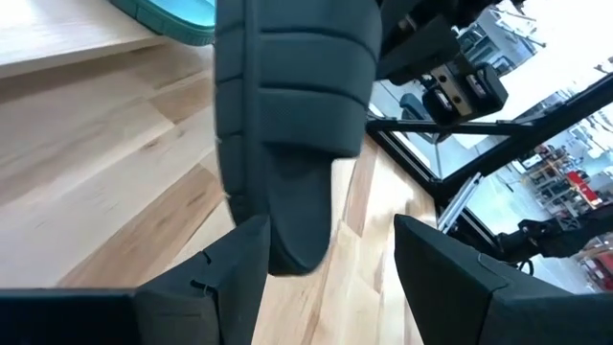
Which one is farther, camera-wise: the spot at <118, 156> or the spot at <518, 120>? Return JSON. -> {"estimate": "spot at <518, 120>"}
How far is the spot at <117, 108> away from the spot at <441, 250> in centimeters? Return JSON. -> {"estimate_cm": 31.1}
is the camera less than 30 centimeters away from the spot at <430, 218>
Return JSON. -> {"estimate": false}
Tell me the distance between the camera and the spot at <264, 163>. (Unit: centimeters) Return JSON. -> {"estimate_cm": 11.6}
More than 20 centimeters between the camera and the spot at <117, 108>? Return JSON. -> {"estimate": true}
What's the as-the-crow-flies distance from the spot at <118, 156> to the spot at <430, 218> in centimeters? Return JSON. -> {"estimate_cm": 56.3}
